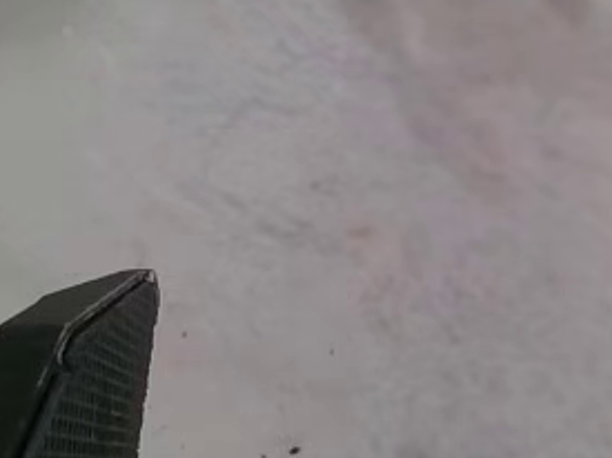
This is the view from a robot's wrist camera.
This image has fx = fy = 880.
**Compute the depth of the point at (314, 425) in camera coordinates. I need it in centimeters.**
About 22.1 centimeters.

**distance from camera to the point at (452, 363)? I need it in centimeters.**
The depth is 23.4 centimeters.

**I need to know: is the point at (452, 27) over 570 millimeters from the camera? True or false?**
False

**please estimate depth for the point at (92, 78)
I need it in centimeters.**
Approximately 30.2 centimeters.

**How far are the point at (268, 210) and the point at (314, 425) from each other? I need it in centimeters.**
7.4 centimeters

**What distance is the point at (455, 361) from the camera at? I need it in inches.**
9.2 inches from the camera.

